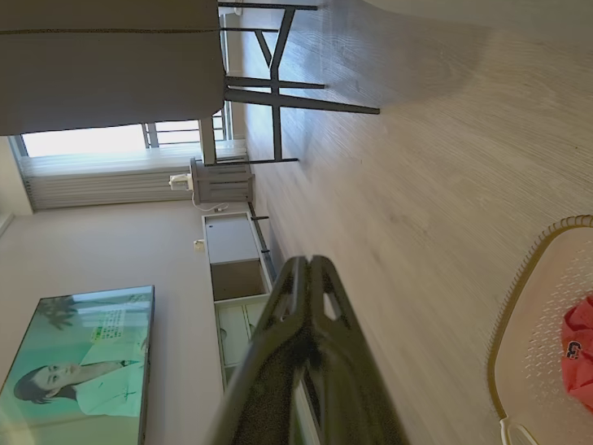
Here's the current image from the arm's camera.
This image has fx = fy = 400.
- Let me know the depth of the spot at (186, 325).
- Depth: 102.5 inches.
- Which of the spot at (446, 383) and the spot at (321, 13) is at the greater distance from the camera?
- The spot at (321, 13) is more distant.
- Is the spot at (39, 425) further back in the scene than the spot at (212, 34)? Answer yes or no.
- yes
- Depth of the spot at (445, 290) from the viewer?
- It's roughly 34.5 inches from the lens.
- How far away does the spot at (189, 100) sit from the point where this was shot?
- About 37.3 inches from the camera.
